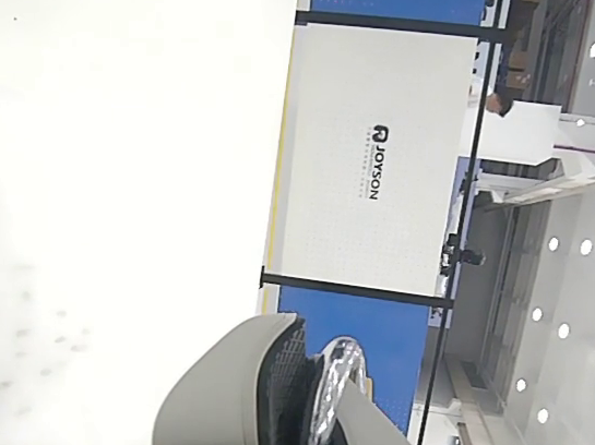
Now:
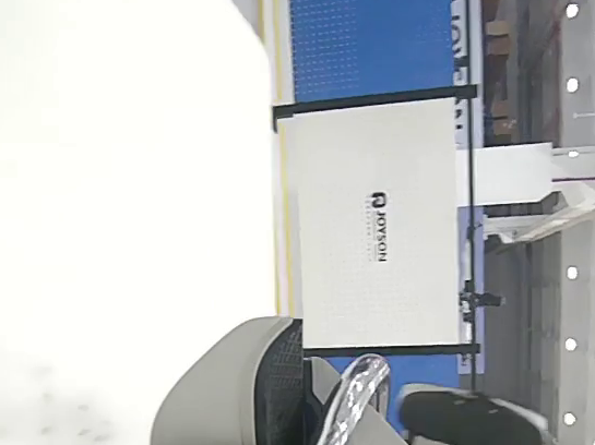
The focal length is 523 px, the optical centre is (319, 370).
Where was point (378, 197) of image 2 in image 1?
[380, 131]
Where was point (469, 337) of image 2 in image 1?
[444, 291]
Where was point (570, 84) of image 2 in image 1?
[592, 48]
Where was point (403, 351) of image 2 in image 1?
[378, 295]
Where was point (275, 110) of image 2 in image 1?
[297, 16]
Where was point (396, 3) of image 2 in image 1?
out of view
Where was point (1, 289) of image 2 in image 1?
out of view
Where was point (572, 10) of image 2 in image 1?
out of view
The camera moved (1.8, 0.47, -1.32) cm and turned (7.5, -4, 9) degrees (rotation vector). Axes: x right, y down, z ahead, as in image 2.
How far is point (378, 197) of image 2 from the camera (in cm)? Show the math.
Same point in image 1: (380, 131)
Lens distortion: small
Corrected for the turn = (380, 131) rotated by (-7.5, 4, -9) degrees = (382, 199)
Shift in x = 382 - 378 = 4 px, too small to triangulate
Depth ~ 292.2 cm
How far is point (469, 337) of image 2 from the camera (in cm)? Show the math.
Same point in image 1: (444, 291)
Lens distortion: small
Corrected for the turn = (444, 291) rotated by (-7.5, 4, -9) degrees = (473, 338)
Shift in x = 473 - 469 = 4 px, too small to triangulate
Depth ~ 303.2 cm
